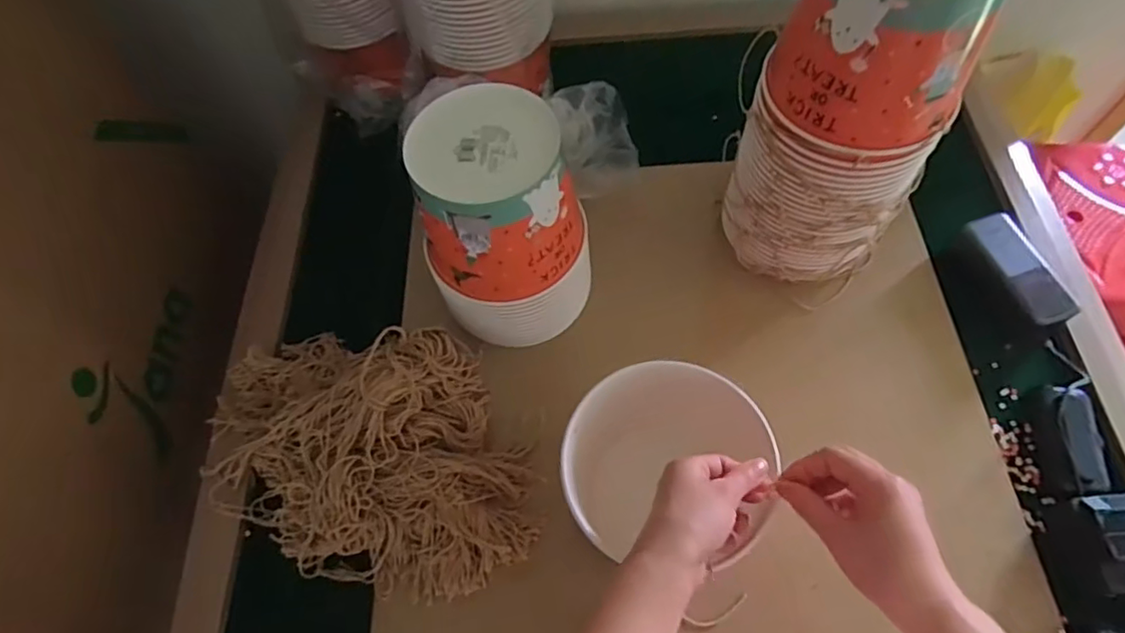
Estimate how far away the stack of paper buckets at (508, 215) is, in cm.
58.7
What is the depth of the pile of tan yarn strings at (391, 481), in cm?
57.9
